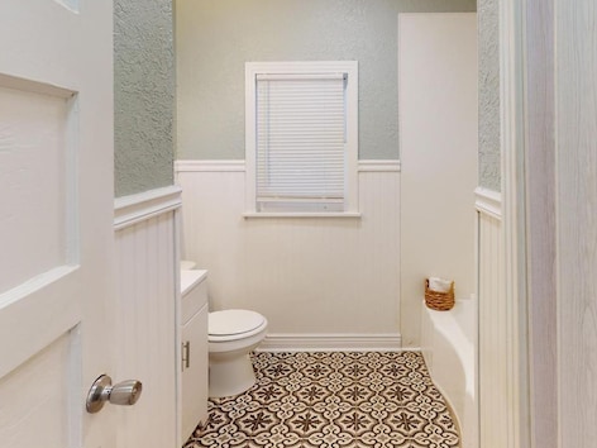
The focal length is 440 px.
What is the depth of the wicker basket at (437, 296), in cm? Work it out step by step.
Endpoints: (439, 279), (439, 311)
Actual span ≈ 21.1 cm
Apparent span = 311 - 279 = 32 px
Depth = focal length · actual span / apparent span = 440 · 21.1 / 32 = 290.1 cm
